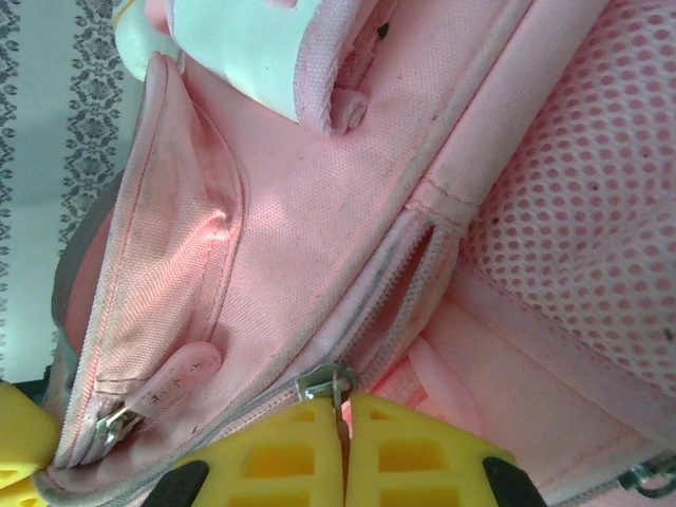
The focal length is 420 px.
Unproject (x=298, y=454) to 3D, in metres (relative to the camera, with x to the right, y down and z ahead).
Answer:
(-0.007, 0.034, 0.071)

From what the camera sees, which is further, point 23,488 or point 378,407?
point 23,488

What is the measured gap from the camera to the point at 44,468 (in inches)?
5.94

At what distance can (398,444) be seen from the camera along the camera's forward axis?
2.79 inches

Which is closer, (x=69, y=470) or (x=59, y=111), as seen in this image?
(x=69, y=470)

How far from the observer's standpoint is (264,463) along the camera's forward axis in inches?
2.81

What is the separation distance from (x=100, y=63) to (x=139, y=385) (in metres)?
0.69

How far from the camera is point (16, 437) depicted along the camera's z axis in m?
0.15

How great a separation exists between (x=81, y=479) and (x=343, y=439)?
12.2 cm

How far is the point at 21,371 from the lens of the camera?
27.10 inches

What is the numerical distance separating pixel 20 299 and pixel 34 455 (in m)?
0.65

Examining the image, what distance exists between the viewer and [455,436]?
2.76 inches

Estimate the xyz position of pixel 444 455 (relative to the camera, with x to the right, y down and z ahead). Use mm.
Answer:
(17, 32, 66)

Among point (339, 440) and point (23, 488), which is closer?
point (339, 440)

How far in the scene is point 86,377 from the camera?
123 mm

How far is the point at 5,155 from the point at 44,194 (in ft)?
0.23

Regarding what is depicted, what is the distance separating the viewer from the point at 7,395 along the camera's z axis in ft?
0.52
